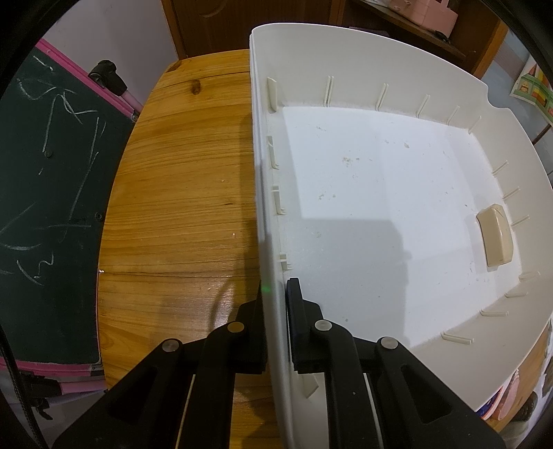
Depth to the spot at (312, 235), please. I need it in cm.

Depth: 13.9 cm.

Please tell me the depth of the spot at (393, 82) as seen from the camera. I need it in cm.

Roughly 14.8 cm.

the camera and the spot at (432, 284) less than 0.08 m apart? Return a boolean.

False

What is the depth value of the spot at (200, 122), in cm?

Maybe 17.8 cm.

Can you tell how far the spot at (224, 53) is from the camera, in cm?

Its depth is about 22.9 cm.

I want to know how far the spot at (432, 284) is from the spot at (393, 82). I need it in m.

Around 0.189 m, point to point.

